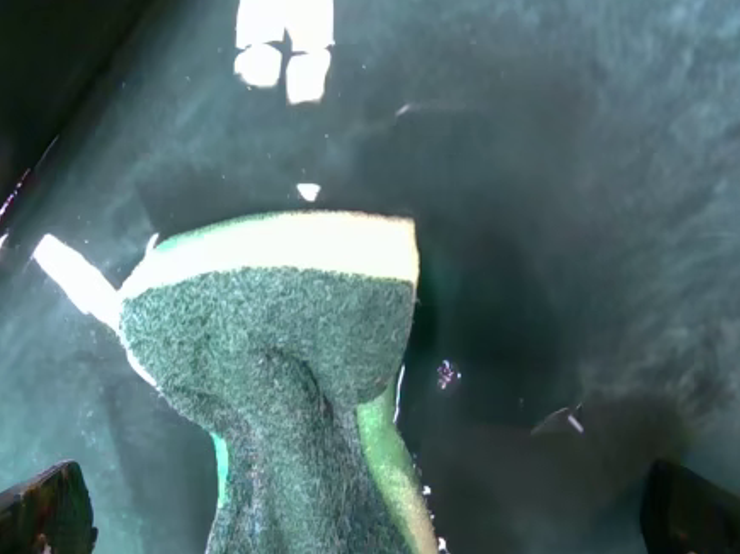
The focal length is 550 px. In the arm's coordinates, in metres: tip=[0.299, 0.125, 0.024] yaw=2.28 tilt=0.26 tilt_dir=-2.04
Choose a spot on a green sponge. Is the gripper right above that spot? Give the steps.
Green sponge: pixel (283, 381)
Spot straight below the gripper: (368, 464)
Gap right in the picture ≈ -0.016 m
Gap up in the picture ≈ 0.017 m
Picture right, in the arm's axes = (cos(yaw), sin(yaw)) = (cos(2.28), sin(2.28)) = (-0.651, 0.759)
Picture up, in the arm's axes = (-sin(yaw), cos(yaw)) = (-0.759, -0.651)
Move = gap right × picture right + gap up × picture up = -0.016 × (-0.651, 0.759) + 0.017 × (-0.759, -0.651) = (-0.002, -0.023) m
Target = tip + move = (0.299, 0.125) + (-0.002, -0.023) = (0.297, 0.102) m
Distance to move = √((-0.002)² + (-0.023)²) = 0.023 m
Lined up (within 0.02 m)? 0.023 ≥ 0.02, so no
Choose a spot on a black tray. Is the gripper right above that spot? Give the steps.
Black tray: pixel (674, 192)
Spot straight below the gripper: (368, 464)
Gap right in the picture ≈ 0.058 m
Gap up in the picture ≈ 0.051 m
Picture right, in the arm's axes = (cos(yaw), sin(yaw)) = (cos(2.28), sin(2.28)) = (-0.651, 0.759)
Picture up, in the arm's axes = (-sin(yaw), cos(yaw)) = (-0.759, -0.651)
Move = gap right × picture right + gap up × picture up = 0.058 × (-0.651, 0.759) + 0.051 × (-0.759, -0.651) = (-0.076, 0.011) m
Target = tip + move = (0.299, 0.125) + (-0.076, 0.011) = (0.223, 0.136) m
Distance to move = √((-0.076)² + 0.011²) = 0.077 m
Lined up (within 0.02 m)? 0.077 ≥ 0.02, so no
